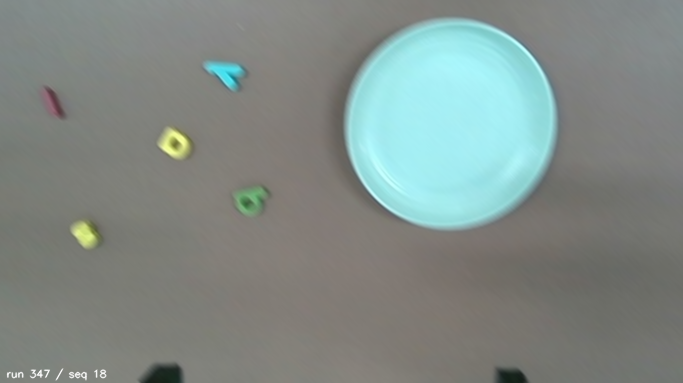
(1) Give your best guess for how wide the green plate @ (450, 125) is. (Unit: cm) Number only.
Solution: 19.8
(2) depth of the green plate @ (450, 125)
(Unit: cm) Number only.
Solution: 52.5
